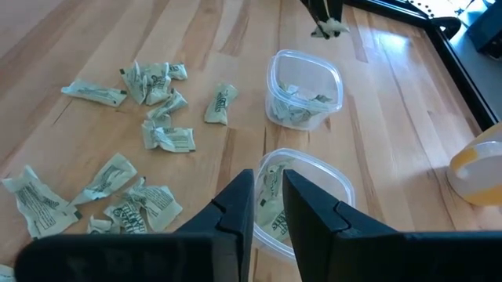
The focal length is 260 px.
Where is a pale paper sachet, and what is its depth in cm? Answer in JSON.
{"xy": [82, 89], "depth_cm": 26.9}
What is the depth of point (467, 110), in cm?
43.0
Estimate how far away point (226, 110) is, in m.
0.303
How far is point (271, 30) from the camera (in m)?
0.427
